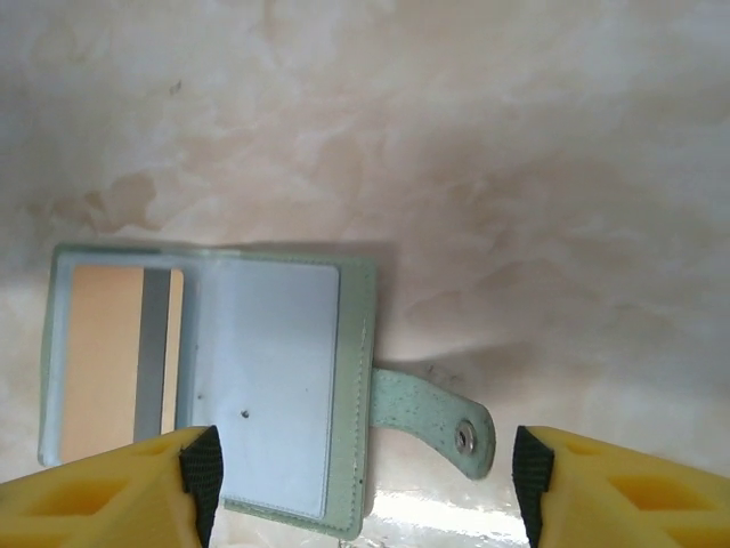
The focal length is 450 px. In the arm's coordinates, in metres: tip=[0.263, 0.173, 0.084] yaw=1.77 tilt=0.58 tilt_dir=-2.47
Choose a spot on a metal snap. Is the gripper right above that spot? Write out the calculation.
Metal snap: at (467, 434)
Going straight down, the gripper lands at: (423, 387)
Offset right in the image ≈ 0.016 m
Offset up in the image ≈ -0.012 m
Image right, in the arm's axes = (cos(yaw), sin(yaw)) = (cos(1.77), sin(1.77)) = (-0.198, 0.980)
Image up, in the arm's axes = (-sin(yaw), cos(yaw)) = (-0.980, -0.198)
Move = offset right × image right + offset up × image up = 0.016 × (-0.198, 0.980) + (-0.012) × (-0.980, -0.198) = (0.009, 0.018) m
Goal = tip + move = (0.263, 0.173) + (0.009, 0.018) = (0.272, 0.191) m
Distance to move = √(0.009² + 0.018²) = 0.02012 m
Lined up (within 0.02 m)? 0.02012 ≥ 0.02, so no
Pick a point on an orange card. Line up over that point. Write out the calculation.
Orange card: at (104, 344)
Going straight down, the gripper lands at: (423, 387)
Offset right in the image ≈ -0.138 m
Offset up in the image ≈ 0.014 m
Image right, in the arm's axes = (cos(yaw), sin(yaw)) = (cos(1.77), sin(1.77)) = (-0.198, 0.980)
Image up, in the arm's axes = (-sin(yaw), cos(yaw)) = (-0.980, -0.198)
Move = offset right × image right + offset up × image up = -0.138 × (-0.198, 0.980) + 0.014 × (-0.980, -0.198) = (0.014, -0.138) m
Goal = tip + move = (0.263, 0.173) + (0.014, -0.138) = (0.277, 0.035) m
Distance to move = √(0.014² + (-0.138)²) = 0.139 m
Lined up already (within 0.02 m)? 0.139 ≥ 0.02, so no
